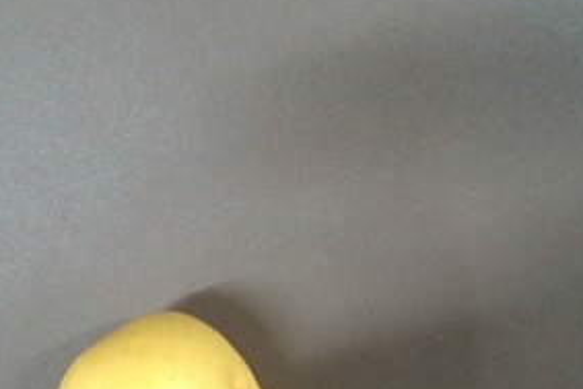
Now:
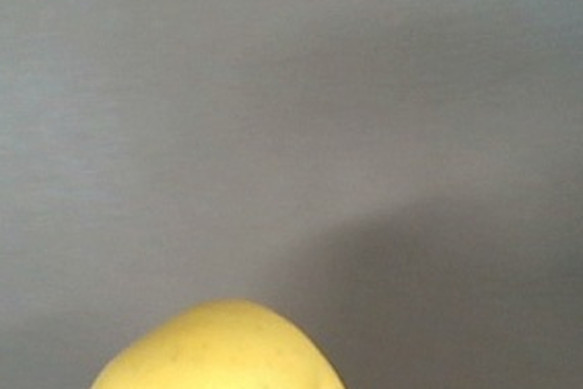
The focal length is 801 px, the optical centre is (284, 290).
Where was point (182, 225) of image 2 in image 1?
[451, 106]
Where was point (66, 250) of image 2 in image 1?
[316, 141]
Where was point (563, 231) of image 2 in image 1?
out of view
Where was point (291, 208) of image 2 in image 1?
[580, 81]
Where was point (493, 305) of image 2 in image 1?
out of view
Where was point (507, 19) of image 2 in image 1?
out of view
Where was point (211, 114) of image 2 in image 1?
out of view
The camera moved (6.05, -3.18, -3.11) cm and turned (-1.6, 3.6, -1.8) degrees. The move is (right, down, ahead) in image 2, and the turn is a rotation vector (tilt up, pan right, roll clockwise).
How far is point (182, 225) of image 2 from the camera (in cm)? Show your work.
Same point in image 1: (451, 106)
Lens distortion: small
Without the rotation = (451, 106) rotated by (1.6, -3.6, 1.8) degrees = (406, 89)
Parallax in x = 406 - 182 = 224 px
Pixels from centre = 406 - 284 = 122 px
Depth = (focal length * move right - pixels from centre * move ahead) / parallax = (801 * 6.05 - 122 * (-3.11)) / 224 = (4846.05 - (-379.42)) / 224 = 5225.47 / 224 = 23.3 cm
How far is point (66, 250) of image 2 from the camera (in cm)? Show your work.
Same point in image 1: (316, 141)
Lens distortion: small
Without the rotation = (316, 141) rotated by (1.6, -3.6, 1.8) degrees = (271, 118)
Parallax in x = 271 - 66 = 205 px
Pixels from centre = 271 - 284 = -13 px
Depth = (focal length * move right - pixels from centre * move ahead) / parallax = (801 * 6.05 - (-13) * (-3.11)) / 205 = (4846.05 - 40.43) / 205 = 4805.62 / 205 = 23.4 cm
